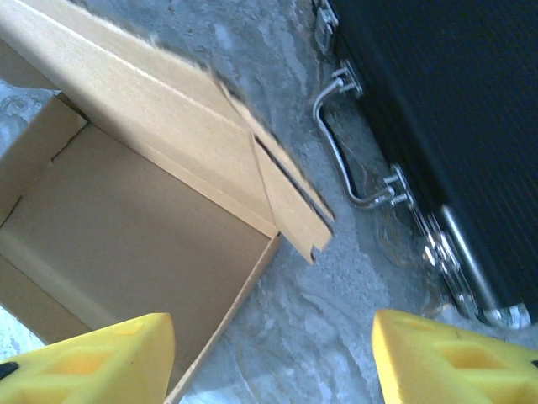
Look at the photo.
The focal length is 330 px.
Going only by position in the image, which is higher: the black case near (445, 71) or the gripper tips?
the black case near (445, 71)
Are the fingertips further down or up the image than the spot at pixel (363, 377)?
up
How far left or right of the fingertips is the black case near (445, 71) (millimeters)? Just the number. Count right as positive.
+115
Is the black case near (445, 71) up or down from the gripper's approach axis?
up
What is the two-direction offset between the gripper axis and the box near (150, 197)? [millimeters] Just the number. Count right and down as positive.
(-103, +43)
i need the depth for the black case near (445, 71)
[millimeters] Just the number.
214
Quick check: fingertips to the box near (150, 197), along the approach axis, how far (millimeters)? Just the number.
185
